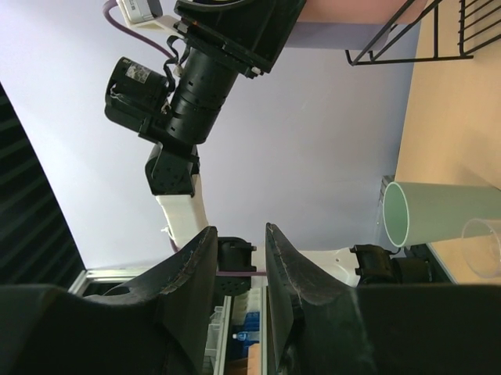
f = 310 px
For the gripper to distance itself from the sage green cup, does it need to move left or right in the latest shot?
left
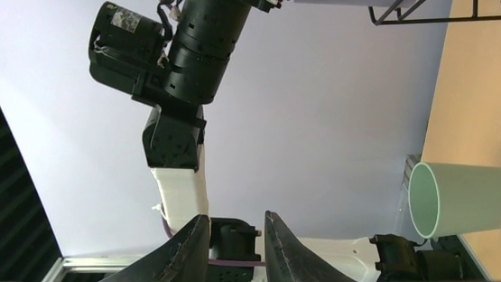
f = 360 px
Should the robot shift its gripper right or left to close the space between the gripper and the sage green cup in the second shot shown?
right
